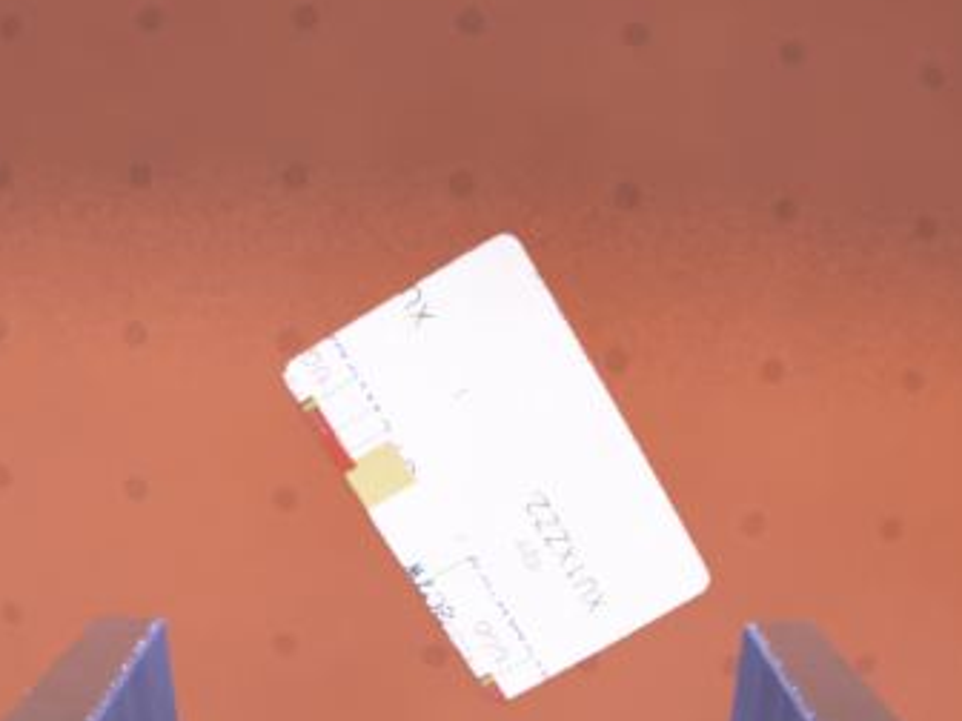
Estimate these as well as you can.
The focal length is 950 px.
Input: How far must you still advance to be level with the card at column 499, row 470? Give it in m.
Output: Estimated 0.066 metres.
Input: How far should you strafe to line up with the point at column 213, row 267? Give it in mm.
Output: Around 49 millimetres left.
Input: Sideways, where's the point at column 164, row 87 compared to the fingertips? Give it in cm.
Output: 5.9 centimetres left.
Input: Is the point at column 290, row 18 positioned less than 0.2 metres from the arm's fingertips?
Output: Yes
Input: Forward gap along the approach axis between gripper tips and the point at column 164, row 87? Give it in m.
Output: The point at column 164, row 87: 0.071 metres.
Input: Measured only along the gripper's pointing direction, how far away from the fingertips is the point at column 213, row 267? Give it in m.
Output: 0.069 metres.
